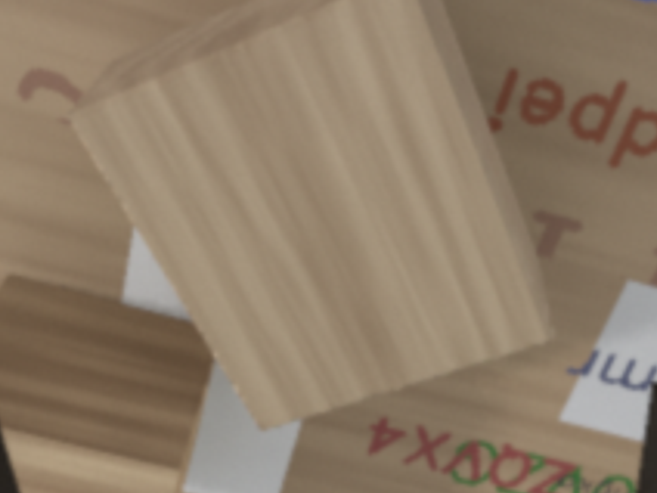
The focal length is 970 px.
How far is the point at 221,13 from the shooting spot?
17.8 centimetres

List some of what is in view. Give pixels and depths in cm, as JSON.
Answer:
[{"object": "block", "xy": [323, 187], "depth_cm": 16.2}]

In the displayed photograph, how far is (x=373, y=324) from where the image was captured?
17.3cm

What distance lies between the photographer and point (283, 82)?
0.505 feet

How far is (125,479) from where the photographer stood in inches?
6.86
